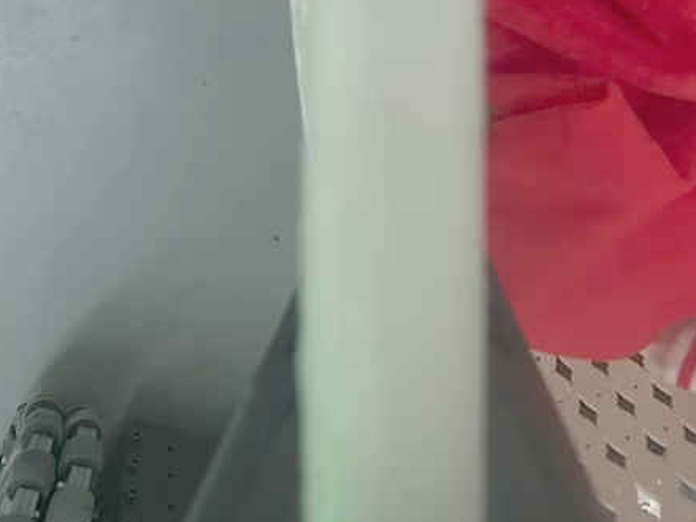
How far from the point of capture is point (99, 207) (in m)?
0.455

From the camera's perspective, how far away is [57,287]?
18.43 inches

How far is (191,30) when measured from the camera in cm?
42.6

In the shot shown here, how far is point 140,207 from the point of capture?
1.509 ft
